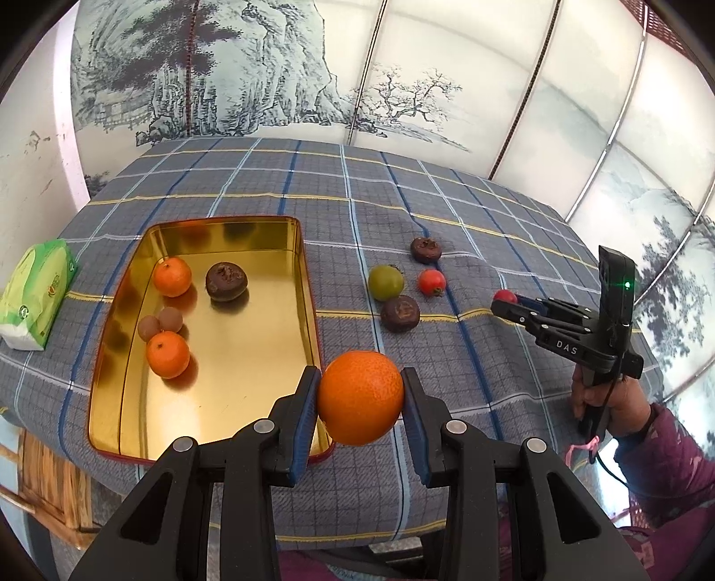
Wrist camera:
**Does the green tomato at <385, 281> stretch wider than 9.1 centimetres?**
no

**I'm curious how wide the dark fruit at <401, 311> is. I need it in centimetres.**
roughly 3.9 centimetres

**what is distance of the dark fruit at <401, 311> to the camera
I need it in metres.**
Somewhere near 0.262 metres.

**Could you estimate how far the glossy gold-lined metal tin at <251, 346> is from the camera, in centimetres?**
It's about 22.9 centimetres away.

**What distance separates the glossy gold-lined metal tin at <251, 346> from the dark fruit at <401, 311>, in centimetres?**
~14.3 centimetres

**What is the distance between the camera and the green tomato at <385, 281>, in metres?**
It's roughly 0.274 metres from the lens.

